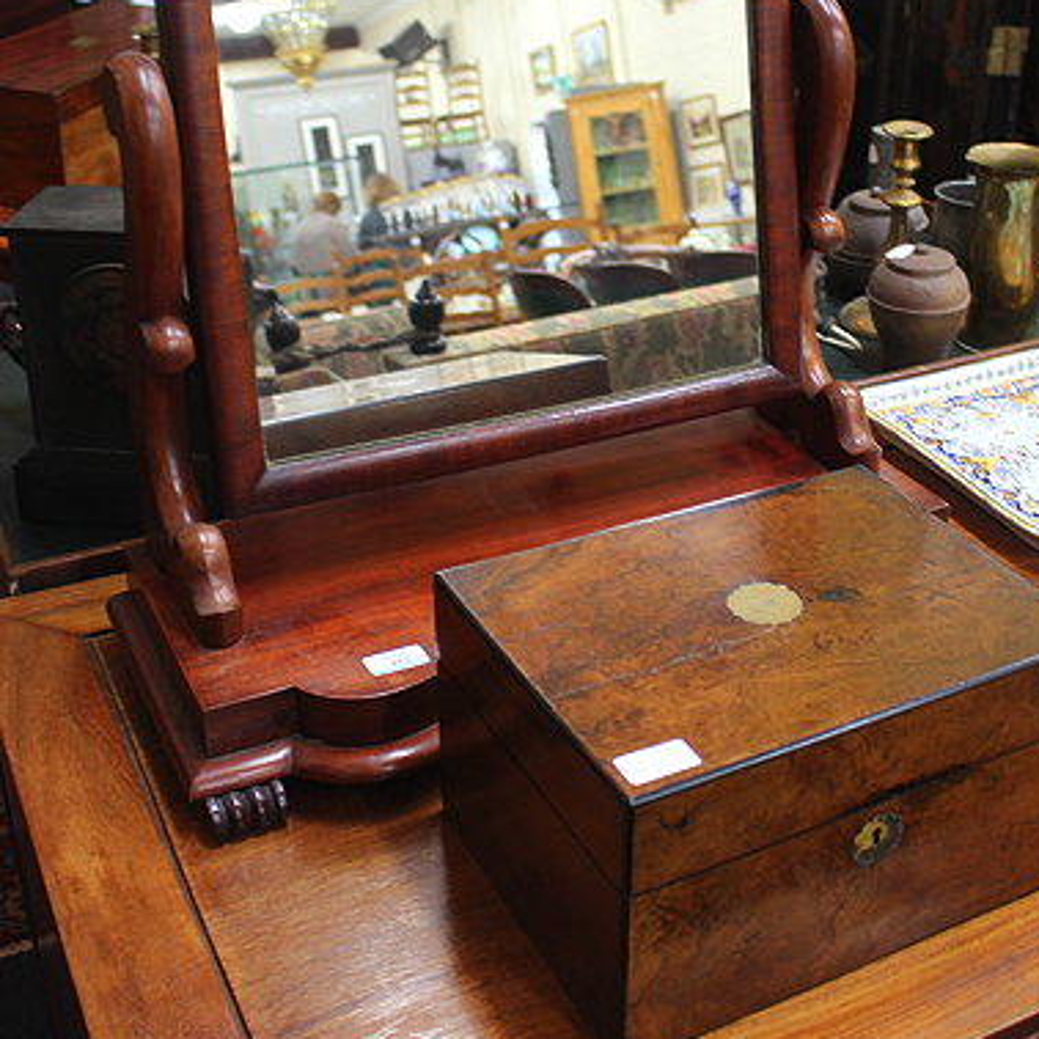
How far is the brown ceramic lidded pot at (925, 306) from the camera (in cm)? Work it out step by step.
Endpoints: (919, 243), (919, 366)
Actual size: about 12.4 cm
Apparent size = 366 - 243 = 123 px
Focal length: about 1480 px
Depth = focal length * actual size / apparent size = 1480 * 12.4 / 123 = 149.2 cm
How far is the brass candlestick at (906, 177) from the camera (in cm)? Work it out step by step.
Endpoints: (908, 120), (906, 243)
Actual size: about 13.6 cm
Apparent size = sqrt((908 - 906)^2 + (243 - 120)^2) = 123 px
Depth = focal length * actual size / apparent size = 1480 * 13.6 / 123 = 163.6 cm
